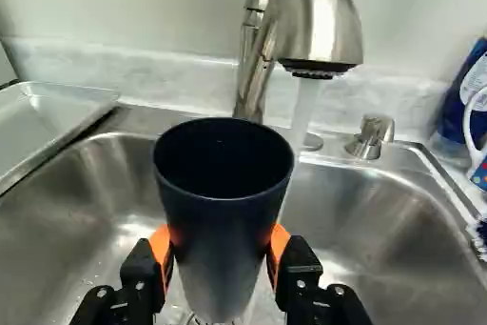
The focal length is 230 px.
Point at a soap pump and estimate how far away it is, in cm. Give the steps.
Pixel: (371, 136)
Endpoints: (358, 158), (386, 116)
Size in pixels = sqrt((386 - 358)^2 + (158 - 116)^2) = 50 px
Real size ≈ 7.7 cm
Depth = focal length * real size / size in pixels = 230 * 7.7 / 50 = 35.4 cm
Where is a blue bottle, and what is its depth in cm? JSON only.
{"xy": [475, 88], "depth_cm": 32.1}
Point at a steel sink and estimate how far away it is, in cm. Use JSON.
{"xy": [48, 274], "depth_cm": 33.9}
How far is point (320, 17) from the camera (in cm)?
12.6
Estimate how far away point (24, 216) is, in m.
0.29
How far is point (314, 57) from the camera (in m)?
0.12
